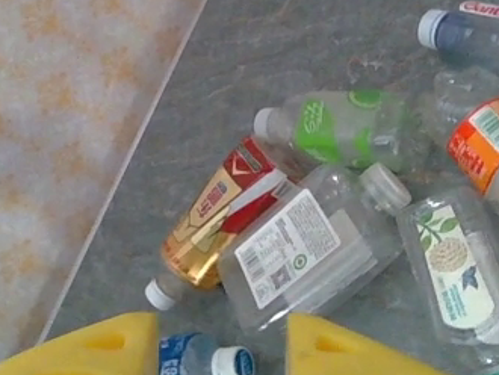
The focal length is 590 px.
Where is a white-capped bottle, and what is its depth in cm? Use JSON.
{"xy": [325, 239], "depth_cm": 44.5}
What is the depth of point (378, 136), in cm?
44.8
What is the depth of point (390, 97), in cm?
45.6
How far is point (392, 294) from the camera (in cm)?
44.6
